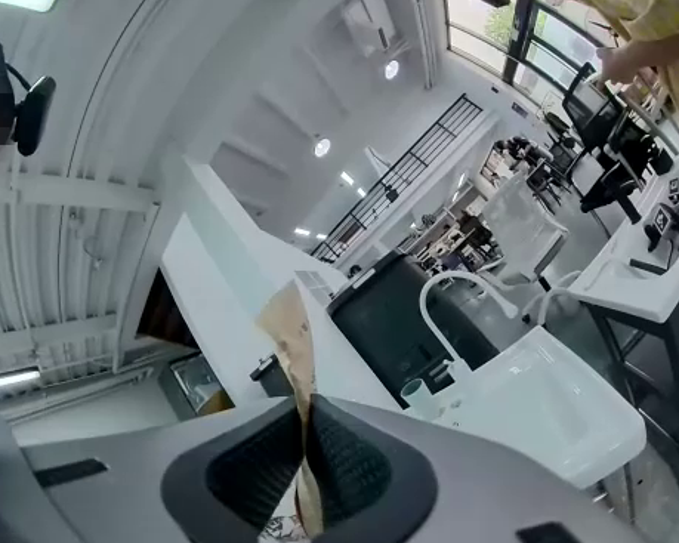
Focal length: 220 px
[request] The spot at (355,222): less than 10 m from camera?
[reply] Yes
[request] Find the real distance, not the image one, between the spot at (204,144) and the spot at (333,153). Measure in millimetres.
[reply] 5352 mm
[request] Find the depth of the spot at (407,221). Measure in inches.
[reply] 245.2 in
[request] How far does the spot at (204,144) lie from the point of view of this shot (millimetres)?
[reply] 1211 mm
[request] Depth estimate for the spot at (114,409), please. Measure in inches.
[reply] 79.0 in
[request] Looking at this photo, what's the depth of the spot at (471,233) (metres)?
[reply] 4.623 m
